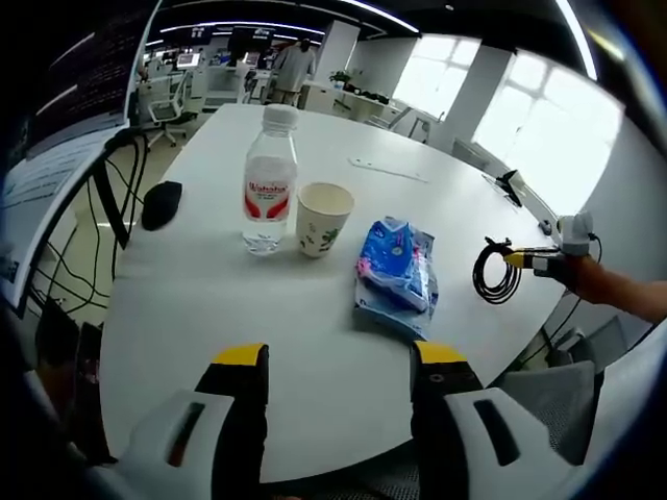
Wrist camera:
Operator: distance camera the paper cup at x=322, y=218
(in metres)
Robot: 0.237 metres
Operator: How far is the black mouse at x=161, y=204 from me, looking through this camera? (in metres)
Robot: 0.238 metres
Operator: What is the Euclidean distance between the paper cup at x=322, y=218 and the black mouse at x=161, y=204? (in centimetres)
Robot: 24.5 centimetres
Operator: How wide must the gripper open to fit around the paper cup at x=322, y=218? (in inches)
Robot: 2.3 inches
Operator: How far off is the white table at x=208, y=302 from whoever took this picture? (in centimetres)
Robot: 20.6 centimetres
